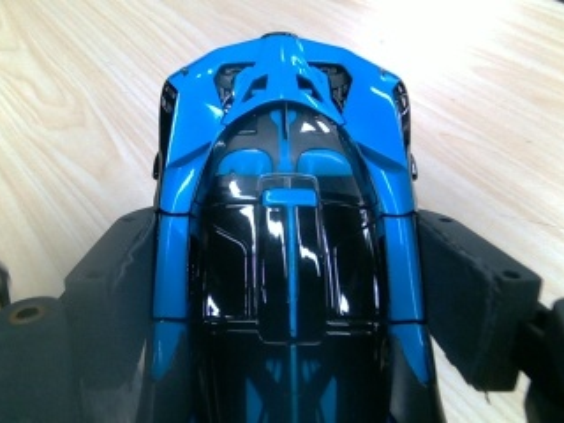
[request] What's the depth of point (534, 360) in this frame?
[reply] Around 6.6 centimeters
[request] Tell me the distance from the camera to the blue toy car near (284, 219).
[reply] Around 8.2 centimeters
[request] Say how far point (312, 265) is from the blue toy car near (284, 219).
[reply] Around 1.1 centimeters
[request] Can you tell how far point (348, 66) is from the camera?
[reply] Around 9.7 centimeters
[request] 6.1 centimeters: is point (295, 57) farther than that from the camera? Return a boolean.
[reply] True
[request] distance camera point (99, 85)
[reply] Around 28.2 centimeters
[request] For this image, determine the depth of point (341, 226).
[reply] Around 8.4 centimeters
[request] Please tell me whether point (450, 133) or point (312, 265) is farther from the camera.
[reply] Point (450, 133)
